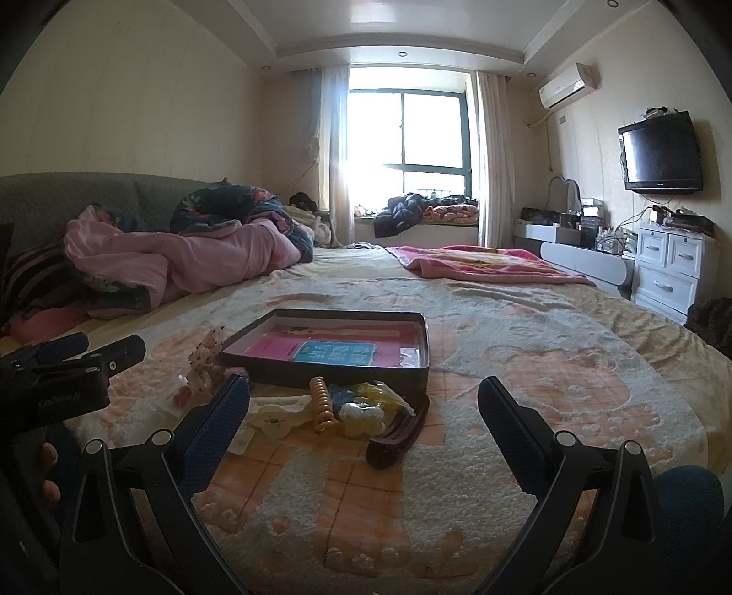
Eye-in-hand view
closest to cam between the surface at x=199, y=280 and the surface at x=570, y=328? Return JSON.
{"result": "surface at x=570, y=328"}
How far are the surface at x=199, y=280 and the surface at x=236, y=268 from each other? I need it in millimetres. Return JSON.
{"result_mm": 152}
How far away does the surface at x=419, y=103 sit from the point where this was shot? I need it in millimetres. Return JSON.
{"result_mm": 3070}
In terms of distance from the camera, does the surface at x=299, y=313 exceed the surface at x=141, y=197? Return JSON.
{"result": false}
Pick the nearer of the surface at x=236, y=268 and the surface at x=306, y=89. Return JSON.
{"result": "surface at x=236, y=268"}
